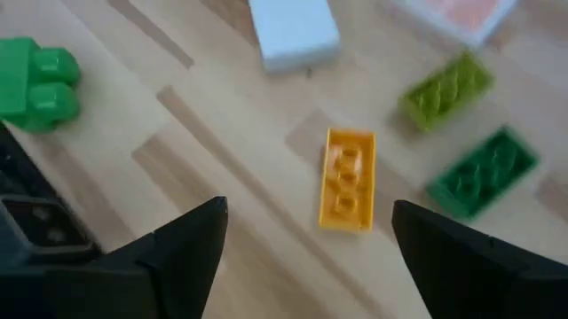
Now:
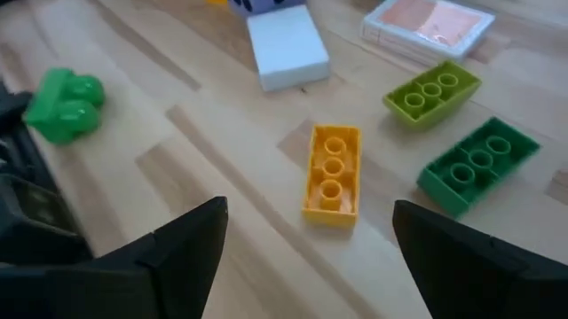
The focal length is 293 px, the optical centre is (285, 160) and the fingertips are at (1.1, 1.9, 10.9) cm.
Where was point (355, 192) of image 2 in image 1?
[371, 205]
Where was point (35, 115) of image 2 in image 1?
[5, 105]
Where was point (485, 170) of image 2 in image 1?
[489, 183]
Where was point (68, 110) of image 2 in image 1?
[43, 97]
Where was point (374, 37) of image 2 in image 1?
[388, 8]
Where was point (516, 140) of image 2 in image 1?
[521, 153]
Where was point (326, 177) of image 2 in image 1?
[341, 187]
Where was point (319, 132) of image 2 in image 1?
[335, 136]
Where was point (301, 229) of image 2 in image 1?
[312, 231]
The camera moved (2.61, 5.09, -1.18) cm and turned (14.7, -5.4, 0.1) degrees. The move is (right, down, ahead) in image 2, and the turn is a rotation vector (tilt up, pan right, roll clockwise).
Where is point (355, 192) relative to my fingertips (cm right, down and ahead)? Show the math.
Same point in image 1: (371, 205)
Lens distortion: small
With the camera's turn undone = (371, 205) rotated by (-14.7, 5.4, -0.1) degrees = (410, 290)
Disparity in y = 290 - 192 = 98 px
Pixels from centre = 290 - 160 = 130 px
Depth = (focal length * move down - pixels from centre * move ahead) / disparity = (293 * 5.09 - 130 * (-1.18)) / 98 = (1491.37 - (-153.4)) / 98 = 1644.77 / 98 = 16.8 cm
Right of the camera = (x - centre x) * depth / focal length = (355 - 285) * 16.8 / 293 = 4.0 cm
Down from the camera = (y - centre y) * depth / focal length = (192 - 160) * 16.8 / 293 = 1.8 cm
From the fingertips = (right, down, depth) - fingertips = (4.0, 1.8, 16.8) - (1.1, 1.9, 10.9) = (2.9, -0.1, 5.9) cm
Between the fingers? no
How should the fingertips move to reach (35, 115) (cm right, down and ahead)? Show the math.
Same point in image 1: (5, 105)
Lens distortion: small
With the camera's turn undone = (5, 105) rotated by (-14.7, 5.4, -0.1) degrees = (57, 183)
Disparity in y = 183 - 115 = 68 px
Pixels from centre = 183 - 160 = 23 px
Depth = (focal length * move down - pixels from centre * move ahead) / disparity = (293 * 5.09 - 23 * (-1.18)) / 68 = (1491.37 - (-27.14)) / 68 = 1518.51 / 68 = 22.3 cm
Right of the camera ≈ -19.3 cm
Down from the camera ≈ -3.5 cm
From the fingertips = (right, down, depth) - fingertips = (-19.3, -3.5, 22.3) - (1.1, 1.9, 10.9) = (-20.4, -5.4, 11.4) cm
Between the fingers? no
